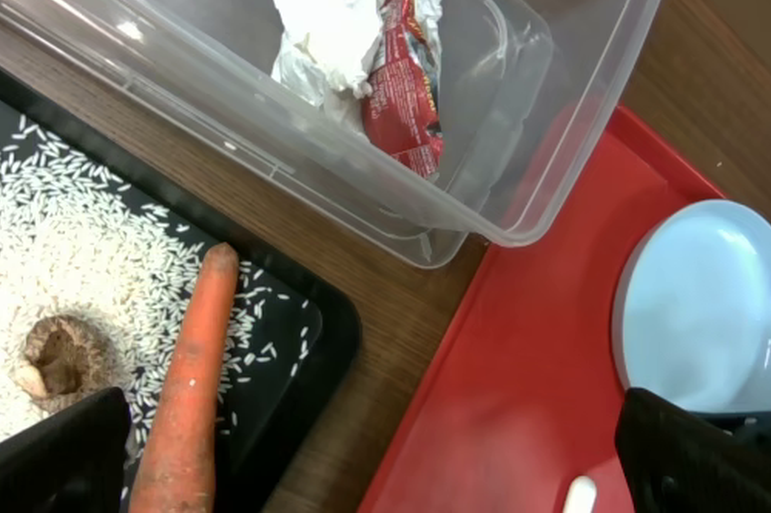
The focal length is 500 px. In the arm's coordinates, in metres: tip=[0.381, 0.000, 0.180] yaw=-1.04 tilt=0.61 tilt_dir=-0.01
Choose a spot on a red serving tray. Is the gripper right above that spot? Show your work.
Red serving tray: at (506, 430)
Spot straight below the gripper: (258, 317)
Error right in the image ≈ 0.160 m
Error up in the image ≈ -0.077 m
Image right, in the arm's axes = (cos(yaw), sin(yaw)) = (cos(-1.04), sin(-1.04)) = (0.506, -0.862)
Image up, in the arm's axes = (-sin(yaw), cos(yaw)) = (0.862, 0.506)
Move = error right · image right + error up · image up = 0.160 · (0.506, -0.862) + (-0.077) · (0.862, 0.506) = (0.015, -0.177) m
Target = tip + move = (0.381, 0.000) + (0.015, -0.177) = (0.396, -0.177) m
Distance to move = √(0.015² + (-0.177)²) = 0.178 m
Lined up (within 0.02 m)? 0.178 ≥ 0.02, so no
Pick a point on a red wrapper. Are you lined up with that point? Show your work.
Red wrapper: at (400, 114)
Spot straight below the gripper: (258, 317)
Error right in the image ≈ 0.060 m
Error up in the image ≈ 0.104 m
Image right, in the arm's axes = (cos(yaw), sin(yaw)) = (cos(-1.04), sin(-1.04)) = (0.506, -0.862)
Image up, in the arm's axes = (-sin(yaw), cos(yaw)) = (0.862, 0.506)
Move = error right · image right + error up · image up = 0.060 · (0.506, -0.862) + 0.104 · (0.862, 0.506) = (0.120, 0.001) m
Target = tip + move = (0.381, 0.000) + (0.120, 0.001) = (0.501, 0.001) m
Distance to move = √(0.120² + 0.001²) = 0.120 m
Lined up (within 0.02 m)? 0.120 ≥ 0.02, so no
